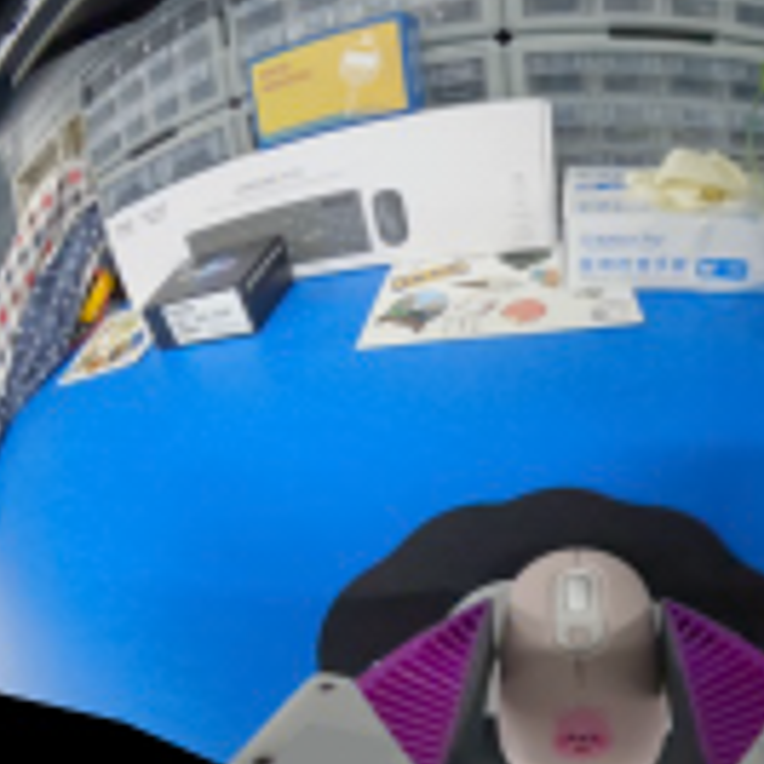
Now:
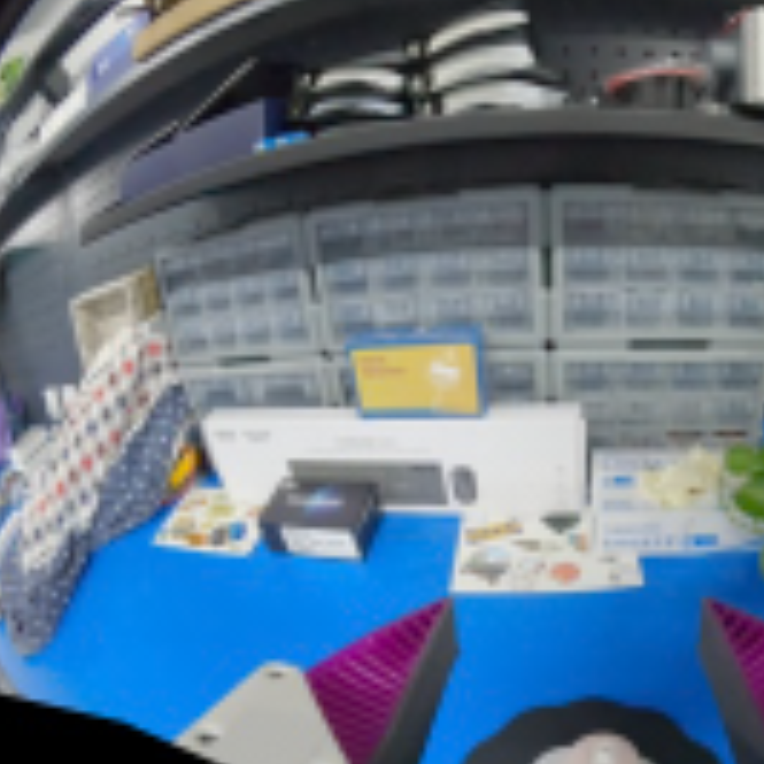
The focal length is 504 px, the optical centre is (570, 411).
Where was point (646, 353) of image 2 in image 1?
[632, 43]
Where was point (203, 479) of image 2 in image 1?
[117, 307]
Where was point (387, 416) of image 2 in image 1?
[292, 138]
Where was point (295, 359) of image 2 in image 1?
[203, 118]
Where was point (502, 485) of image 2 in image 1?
[441, 211]
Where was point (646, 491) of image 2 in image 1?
[641, 188]
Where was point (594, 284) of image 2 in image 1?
out of view
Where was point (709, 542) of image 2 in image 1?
[735, 272]
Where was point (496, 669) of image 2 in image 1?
[409, 445]
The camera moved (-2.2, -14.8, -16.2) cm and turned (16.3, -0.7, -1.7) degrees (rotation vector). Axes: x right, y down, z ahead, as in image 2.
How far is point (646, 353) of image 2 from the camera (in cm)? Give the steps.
Same point in image 1: (632, 43)
Lens distortion: too large to triangulate
Depth by eye ~ 60.7 cm
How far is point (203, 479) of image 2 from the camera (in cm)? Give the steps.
Same point in image 1: (117, 307)
Lens distortion: too large to triangulate
Depth by eye ~ 68.3 cm
